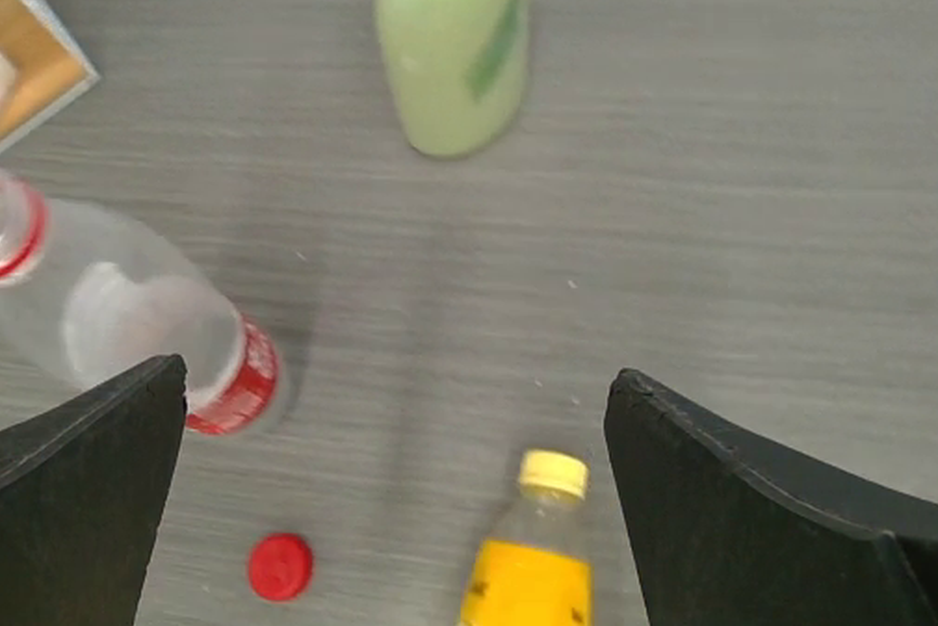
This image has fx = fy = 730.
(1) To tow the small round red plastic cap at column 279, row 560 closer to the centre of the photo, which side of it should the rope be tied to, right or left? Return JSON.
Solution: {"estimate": "right"}
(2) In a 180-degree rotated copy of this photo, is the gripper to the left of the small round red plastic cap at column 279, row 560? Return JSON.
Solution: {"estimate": "yes"}
